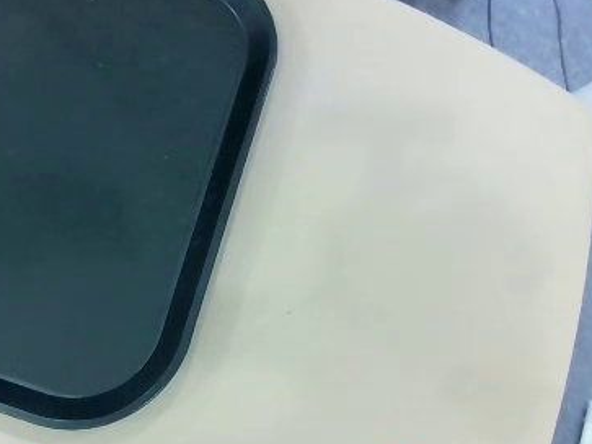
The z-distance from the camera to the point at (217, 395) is 0.29 m.
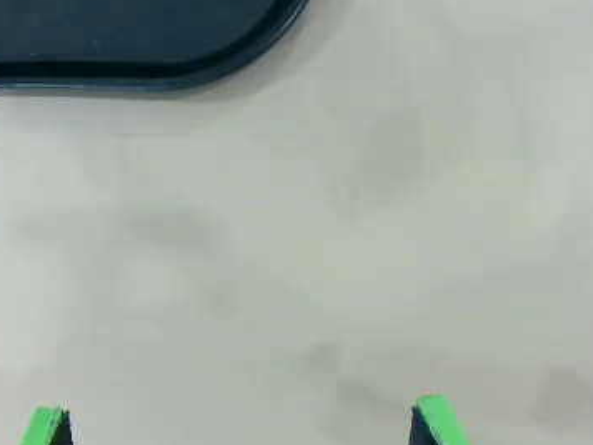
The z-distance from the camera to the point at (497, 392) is 0.21 m.
